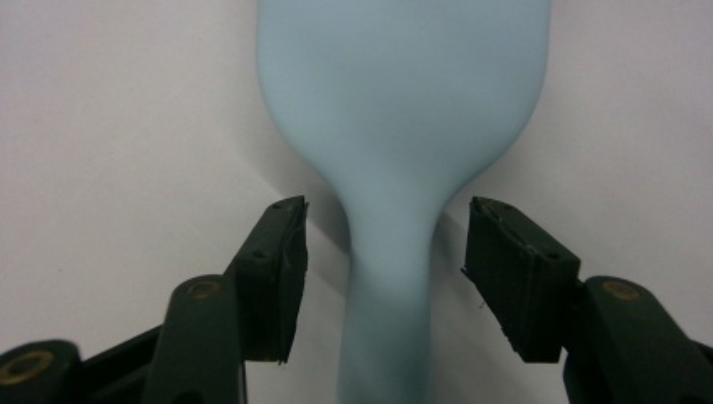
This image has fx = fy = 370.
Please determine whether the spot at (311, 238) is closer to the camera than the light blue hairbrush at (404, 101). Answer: no
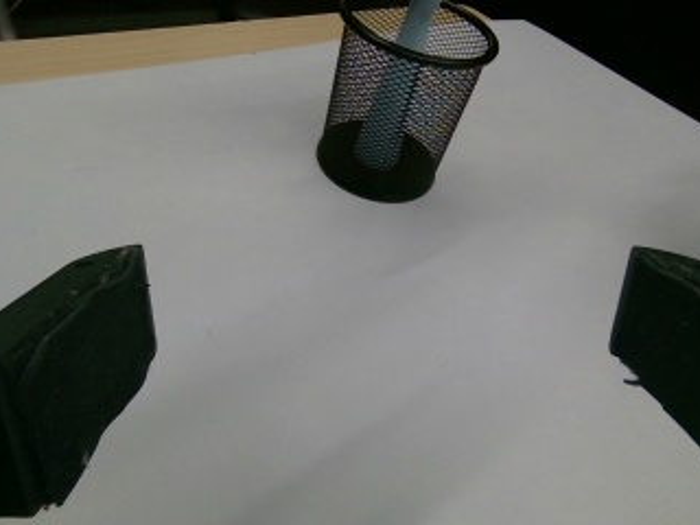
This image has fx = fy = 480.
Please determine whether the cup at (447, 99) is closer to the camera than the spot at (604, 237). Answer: yes
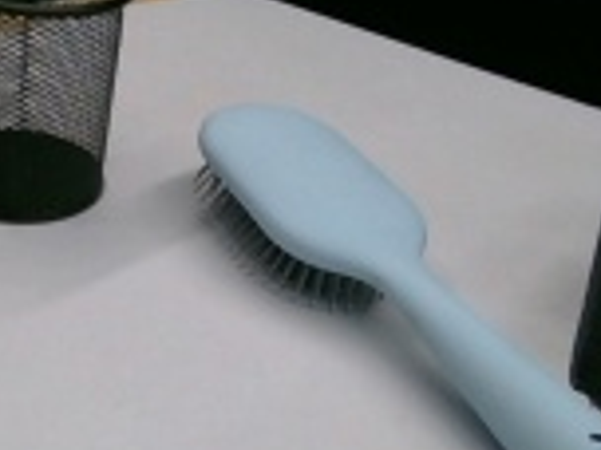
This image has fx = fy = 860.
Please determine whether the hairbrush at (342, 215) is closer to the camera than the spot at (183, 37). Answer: yes
